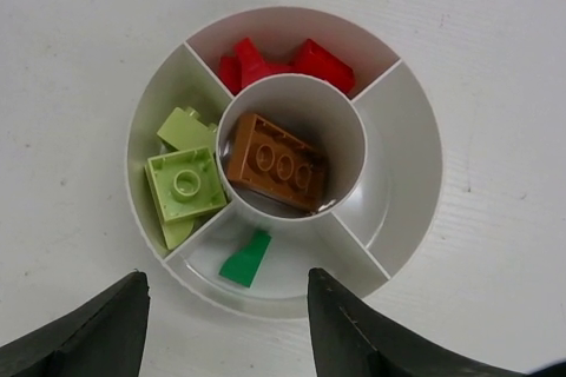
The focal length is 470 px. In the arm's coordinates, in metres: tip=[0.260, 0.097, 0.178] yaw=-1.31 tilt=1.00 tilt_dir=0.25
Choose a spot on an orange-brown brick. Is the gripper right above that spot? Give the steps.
Orange-brown brick: pixel (271, 163)
Going straight down, the gripper lands at: (232, 279)
Error right in the picture ≈ 0.020 m
Error up in the picture ≈ 0.055 m
Picture right, in the arm's axes = (cos(yaw), sin(yaw)) = (cos(-1.31), sin(-1.31)) = (0.258, -0.966)
Picture up, in the arm's axes = (-sin(yaw), cos(yaw)) = (0.966, 0.258)
Move = error right * picture right + error up * picture up = 0.020 * (0.258, -0.966) + 0.055 * (0.966, 0.258) = (0.058, -0.005) m
New position = tip + move = (0.260, 0.097) + (0.058, -0.005) = (0.318, 0.092) m
Distance to move = sqrt(0.058^2 + (-0.005)^2) = 0.058 m
Lined up (within 0.02 m)? 0.058 >= 0.02, so no
